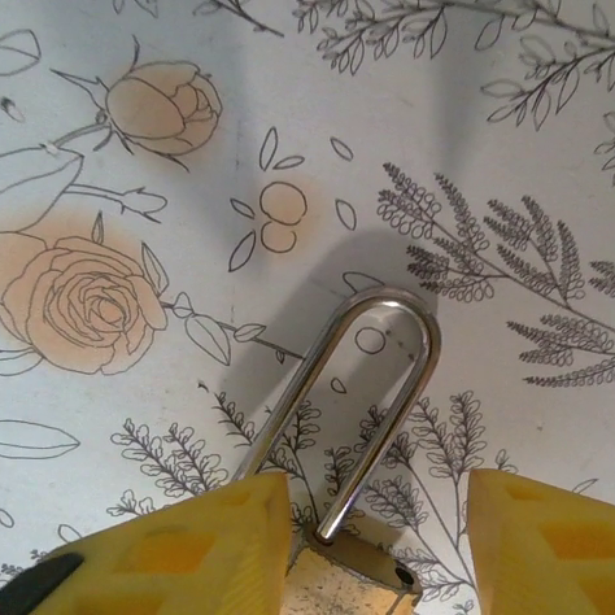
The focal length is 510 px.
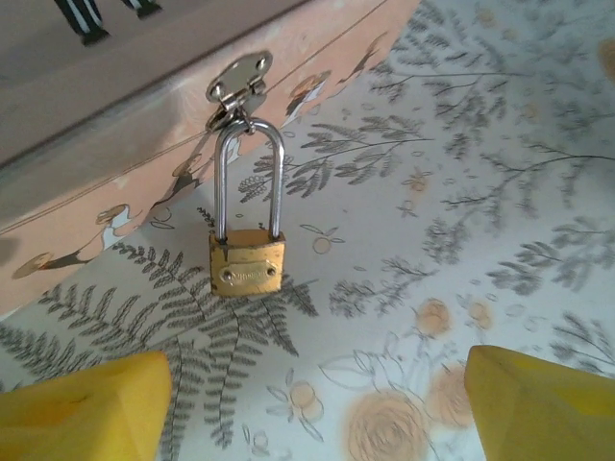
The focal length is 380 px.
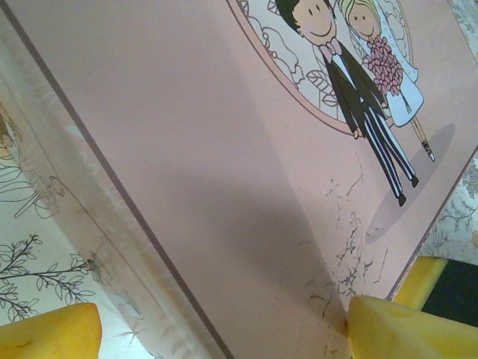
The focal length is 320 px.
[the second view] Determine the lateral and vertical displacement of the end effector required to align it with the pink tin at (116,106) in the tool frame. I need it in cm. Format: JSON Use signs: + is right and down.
{"right_cm": -4.6, "down_cm": -6.1}
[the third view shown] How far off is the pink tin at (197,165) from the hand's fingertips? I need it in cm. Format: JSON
{"estimate_cm": 4.6}
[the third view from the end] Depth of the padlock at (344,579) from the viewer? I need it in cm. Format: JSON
{"estimate_cm": 11.0}
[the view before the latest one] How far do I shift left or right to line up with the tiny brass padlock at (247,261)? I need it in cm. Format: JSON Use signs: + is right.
{"right_cm": -2.7}
